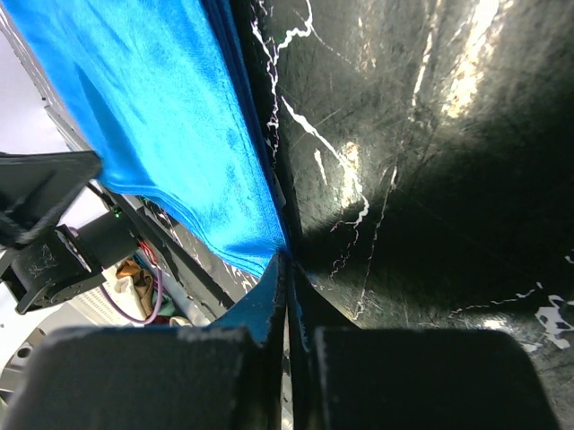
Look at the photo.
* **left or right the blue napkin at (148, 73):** left
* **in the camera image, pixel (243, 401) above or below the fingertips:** below
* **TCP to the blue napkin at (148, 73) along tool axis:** 5.9 cm
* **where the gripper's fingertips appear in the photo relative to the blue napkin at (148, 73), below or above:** below
